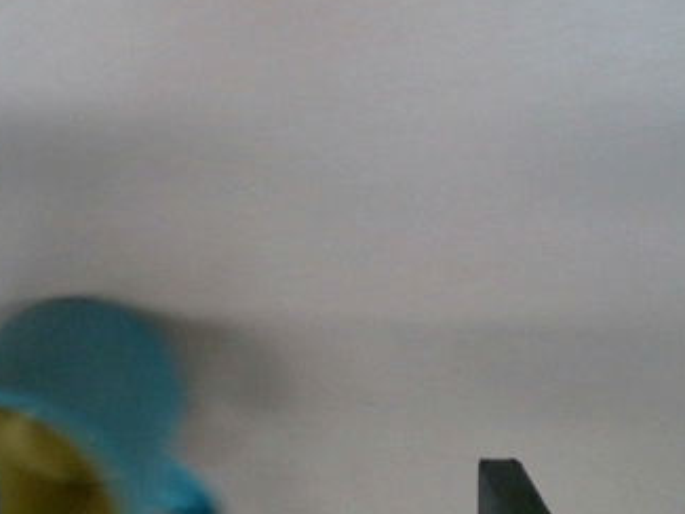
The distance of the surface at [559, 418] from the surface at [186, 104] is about 0.181 metres.
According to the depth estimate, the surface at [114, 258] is 0.290 metres from the camera.
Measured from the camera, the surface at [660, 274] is 0.307 metres away.
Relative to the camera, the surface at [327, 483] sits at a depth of 0.320 metres.
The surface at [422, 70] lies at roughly 0.286 metres from the camera.
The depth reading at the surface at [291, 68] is 0.278 metres.
